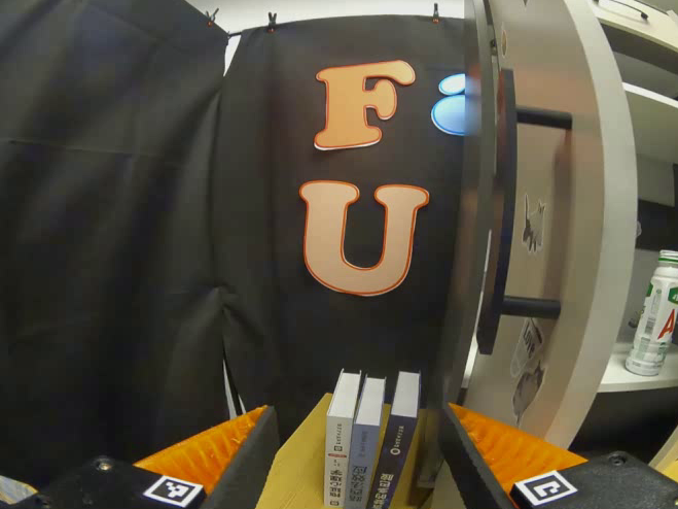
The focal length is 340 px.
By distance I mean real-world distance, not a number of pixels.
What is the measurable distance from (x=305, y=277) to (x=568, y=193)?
76.6cm

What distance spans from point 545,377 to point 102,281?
71.5 cm

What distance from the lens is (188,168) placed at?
2.434 ft

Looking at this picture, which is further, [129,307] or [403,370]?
[403,370]

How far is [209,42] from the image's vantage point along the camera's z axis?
0.76 m

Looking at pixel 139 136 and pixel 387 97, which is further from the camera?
pixel 387 97

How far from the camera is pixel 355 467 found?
0.38m

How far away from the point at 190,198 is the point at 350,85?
0.54m

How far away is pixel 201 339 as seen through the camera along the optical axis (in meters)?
0.76

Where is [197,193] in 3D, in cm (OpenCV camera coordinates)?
(-35.9, -17.4, 76.4)

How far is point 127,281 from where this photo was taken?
1.958 ft

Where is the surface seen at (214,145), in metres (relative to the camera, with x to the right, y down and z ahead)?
(-0.346, -0.337, 0.816)

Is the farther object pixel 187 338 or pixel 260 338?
pixel 260 338

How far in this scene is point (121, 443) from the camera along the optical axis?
0.52 metres

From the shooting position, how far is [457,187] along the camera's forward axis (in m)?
0.74

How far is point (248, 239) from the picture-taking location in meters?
0.84

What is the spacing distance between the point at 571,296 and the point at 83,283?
718 mm
